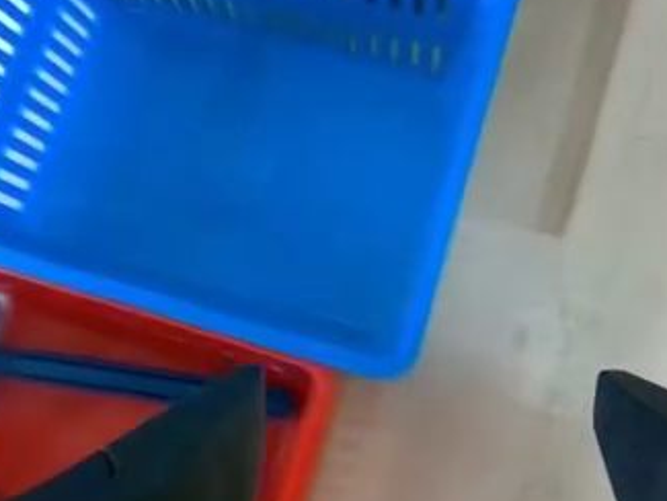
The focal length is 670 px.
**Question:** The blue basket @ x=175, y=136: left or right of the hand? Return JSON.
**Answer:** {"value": "left"}

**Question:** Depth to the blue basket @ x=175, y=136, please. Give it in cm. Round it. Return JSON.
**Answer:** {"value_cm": 23}

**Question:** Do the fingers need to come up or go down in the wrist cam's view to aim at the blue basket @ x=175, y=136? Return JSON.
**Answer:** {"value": "up"}

